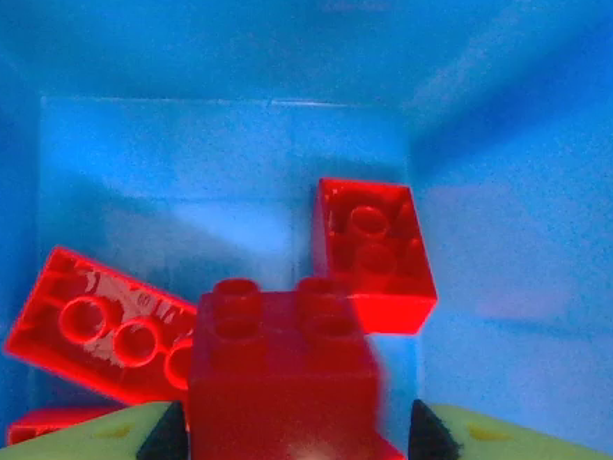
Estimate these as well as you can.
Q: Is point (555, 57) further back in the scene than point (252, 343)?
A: yes
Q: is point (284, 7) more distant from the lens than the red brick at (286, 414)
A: yes
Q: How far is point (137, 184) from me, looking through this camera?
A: From where the picture was taken, point (137, 184) is about 7.0 in away.
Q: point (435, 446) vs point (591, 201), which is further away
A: Ranking point (435, 446) and point (591, 201) by depth, the farther comes out as point (591, 201).
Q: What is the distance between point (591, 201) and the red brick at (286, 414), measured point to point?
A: Between point (591, 201) and the red brick at (286, 414), the distance is 2.8 in.
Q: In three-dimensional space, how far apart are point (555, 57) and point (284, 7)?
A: The segment joining point (555, 57) and point (284, 7) has a length of 2.4 in.
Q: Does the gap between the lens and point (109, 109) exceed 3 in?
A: yes
